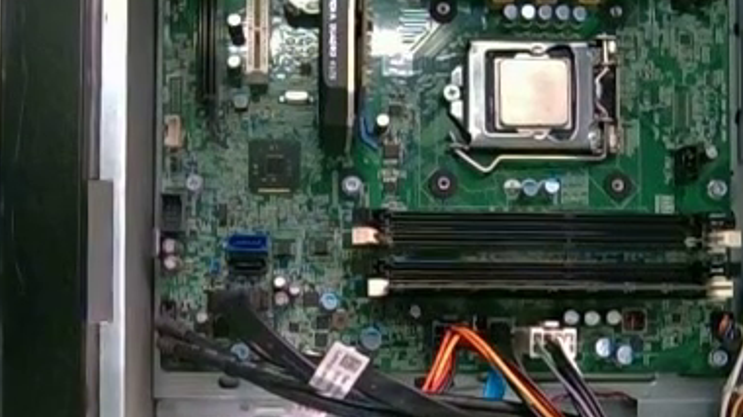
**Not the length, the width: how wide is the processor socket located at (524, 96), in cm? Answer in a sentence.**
A gripper closing on the processor socket located at (524, 96) needs an opening of about 4.8cm.

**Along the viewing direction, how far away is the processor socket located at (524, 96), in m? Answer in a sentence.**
Looking through the camera, the processor socket located at (524, 96) is about 0.324m away.

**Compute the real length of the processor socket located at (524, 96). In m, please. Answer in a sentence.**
At its longest, the processor socket located at (524, 96) measures roughly 0.072m.

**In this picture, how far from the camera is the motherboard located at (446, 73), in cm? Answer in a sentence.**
From where the picture was taken, the motherboard located at (446, 73) is about 32.9cm away.

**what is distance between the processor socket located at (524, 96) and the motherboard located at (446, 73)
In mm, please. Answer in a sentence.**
Measured in 3D, the distance from the processor socket located at (524, 96) to the motherboard located at (446, 73) is 34mm.

